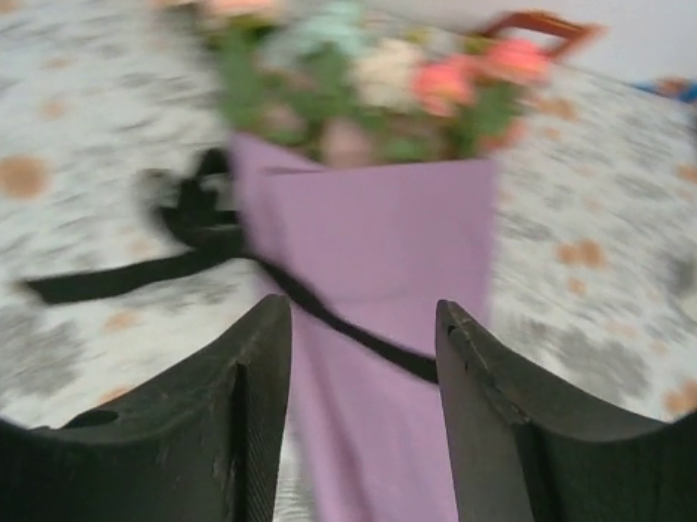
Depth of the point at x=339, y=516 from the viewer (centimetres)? Looks like 46.7 centimetres.
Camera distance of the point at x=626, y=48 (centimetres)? About 76.9 centimetres.
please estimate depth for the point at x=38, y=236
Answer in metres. About 0.467 metres.
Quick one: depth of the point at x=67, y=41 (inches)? Roughly 20.5 inches.
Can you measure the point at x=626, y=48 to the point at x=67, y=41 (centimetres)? Roughly 68.3 centimetres in a straight line.
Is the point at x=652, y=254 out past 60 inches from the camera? no
